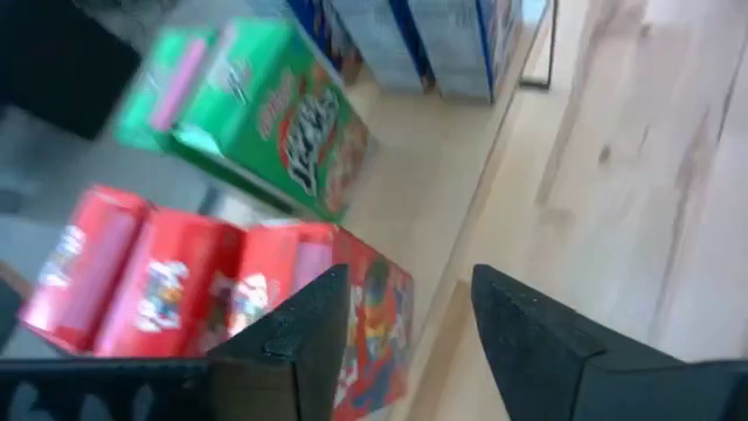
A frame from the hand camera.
(1) Measure the sideways offset of the red cereal box near column 63, row 311 from the jaws.
A. 150 millimeters to the right
B. 150 millimeters to the left
Solution: B
(2) The green cereal box near column 271, row 122: lateral and vertical shift needed to align the TCP?
A. 64 millimeters to the right; 34 millimeters up
B. 64 millimeters to the left; 34 millimeters down
C. 64 millimeters to the right; 34 millimeters down
D. 64 millimeters to the left; 34 millimeters up
Solution: D
(3) Robot self-check: advance 70 millimeters in gripper direction; still short of the red cereal box near column 63, row 311?
A. No
B. Yes
Solution: A
(4) In the gripper's own coordinates, how far up or down is the red cereal box near column 63, row 311 from its approach axis?
A. 42 millimeters down
B. 42 millimeters up
Solution: A
(5) How far is the green cereal box near column 271, row 122 from where the picture was taken?
A. 100 millimeters
B. 365 millimeters
C. 191 millimeters
D. 697 millimeters
Solution: C
